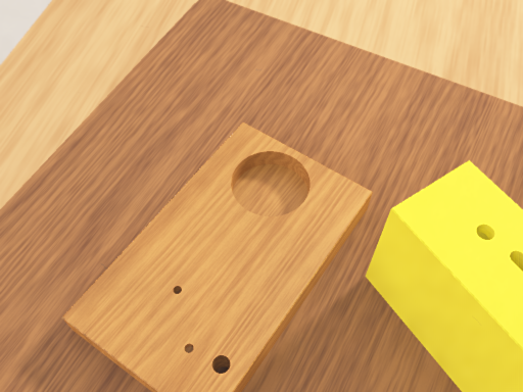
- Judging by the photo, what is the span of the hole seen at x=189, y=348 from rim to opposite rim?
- 0.4 cm
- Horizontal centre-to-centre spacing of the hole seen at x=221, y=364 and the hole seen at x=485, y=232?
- 12.0 cm
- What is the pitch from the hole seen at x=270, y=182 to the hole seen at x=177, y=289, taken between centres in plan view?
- 8.0 cm
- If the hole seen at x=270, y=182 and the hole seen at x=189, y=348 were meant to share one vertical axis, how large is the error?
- 10.1 cm
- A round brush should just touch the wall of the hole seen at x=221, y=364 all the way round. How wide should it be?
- 0.8 cm
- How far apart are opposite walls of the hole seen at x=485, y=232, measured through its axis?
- 0.8 cm
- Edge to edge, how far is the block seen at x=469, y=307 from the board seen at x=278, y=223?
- 2.0 cm
